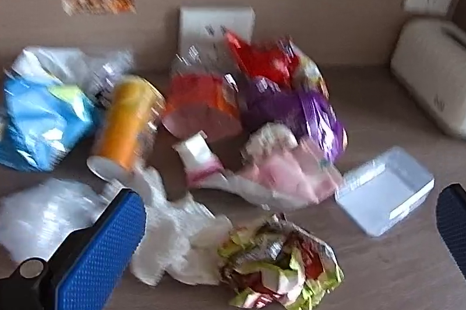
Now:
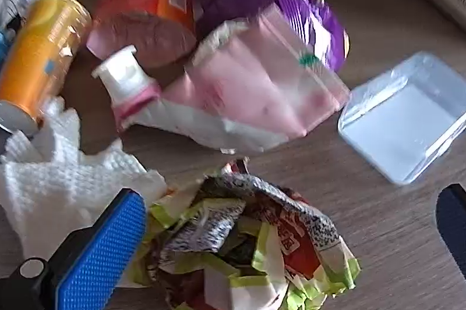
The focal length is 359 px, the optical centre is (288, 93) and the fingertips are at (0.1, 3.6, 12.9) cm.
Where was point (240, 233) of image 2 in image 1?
[283, 252]
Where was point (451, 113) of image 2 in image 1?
[412, 190]
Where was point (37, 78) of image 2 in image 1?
[130, 144]
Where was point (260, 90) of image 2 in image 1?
[295, 175]
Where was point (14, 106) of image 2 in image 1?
[115, 162]
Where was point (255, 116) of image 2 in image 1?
[291, 190]
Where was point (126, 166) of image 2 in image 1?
[200, 211]
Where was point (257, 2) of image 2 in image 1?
[288, 108]
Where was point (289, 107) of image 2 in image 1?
[310, 186]
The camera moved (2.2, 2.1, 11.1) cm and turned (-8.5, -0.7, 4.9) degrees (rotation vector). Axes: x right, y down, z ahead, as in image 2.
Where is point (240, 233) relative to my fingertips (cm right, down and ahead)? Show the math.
Match in image 1: (283, 252)
Lens distortion: large, but it mostly cancels out here
With the camera's turn undone = (283, 252) rotated by (8.5, 0.7, -4.9) degrees = (298, 192)
Shift in x = 298 - 240 = 58 px
Pixels from centre = 298 - 288 = 10 px
Depth = (focal length * move right - pixels from centre * move ahead) / shift = (359 * 2.2 - 10 * 11.1) / 58 = (789.8 - 111) / 58 = 678.8 / 58 = 11.7 cm
Right of the camera ~ -1.7 cm
Down from the camera ~ 4.9 cm
Offset = (right, down, depth) - fingertips = (-1.7, 4.9, 11.7) - (0.1, 3.6, 12.9) = (-1.8, 1.3, -1.2) cm
If I closed now, would that point be between the fingertips? yes
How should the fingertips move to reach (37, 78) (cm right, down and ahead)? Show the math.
Match in image 1: (130, 144)
Lens distortion: too large to triangulate
Estimated depth ~ 17.2 cm
Right of the camera ~ -14.7 cm
Down from the camera ~ -0.9 cm
Offset = (right, down, depth) - fingertips = (-14.7, -0.9, 17.2) - (0.1, 3.6, 12.9) = (-14.8, -4.5, 4.3) cm
If I closed now, would that point be between the fingertips? no
